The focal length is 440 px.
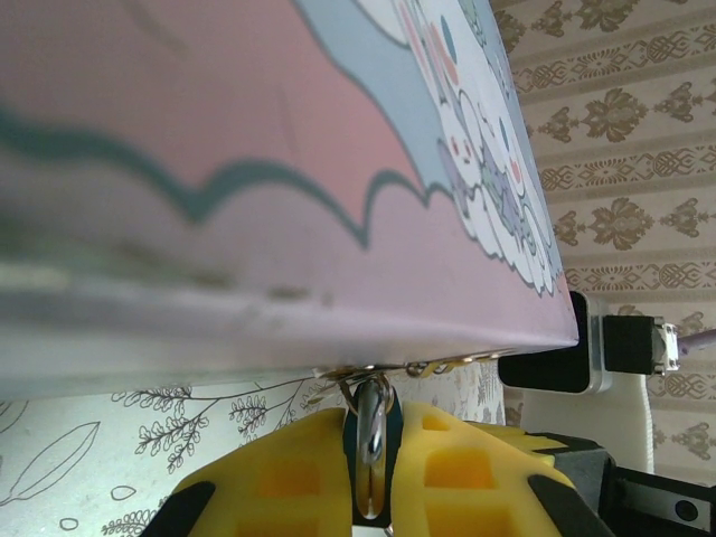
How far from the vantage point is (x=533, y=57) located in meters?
0.600

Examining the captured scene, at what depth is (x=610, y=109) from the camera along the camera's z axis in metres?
0.563

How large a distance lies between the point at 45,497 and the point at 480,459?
9.4cm

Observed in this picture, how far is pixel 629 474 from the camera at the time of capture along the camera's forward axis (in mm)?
154

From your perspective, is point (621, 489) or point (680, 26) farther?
point (680, 26)

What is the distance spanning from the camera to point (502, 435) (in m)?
0.144

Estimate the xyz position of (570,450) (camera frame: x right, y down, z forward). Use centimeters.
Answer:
(6.0, 5.2, 12.4)

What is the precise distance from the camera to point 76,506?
0.101 m

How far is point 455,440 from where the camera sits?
75 mm

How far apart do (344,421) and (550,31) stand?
0.668 meters

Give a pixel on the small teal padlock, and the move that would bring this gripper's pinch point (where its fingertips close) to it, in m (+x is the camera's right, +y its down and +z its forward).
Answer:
(352, 452), offset (-0.003, -0.004, -0.021)

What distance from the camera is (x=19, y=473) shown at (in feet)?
0.298

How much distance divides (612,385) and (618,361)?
0.045 ft

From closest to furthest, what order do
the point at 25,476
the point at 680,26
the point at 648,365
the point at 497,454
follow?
the point at 497,454
the point at 25,476
the point at 648,365
the point at 680,26

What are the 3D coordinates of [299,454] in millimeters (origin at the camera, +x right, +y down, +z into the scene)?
(-10, 31, 72)

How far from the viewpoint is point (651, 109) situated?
0.543 m

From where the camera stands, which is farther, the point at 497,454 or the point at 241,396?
the point at 241,396

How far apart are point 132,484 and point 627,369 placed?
0.575 feet
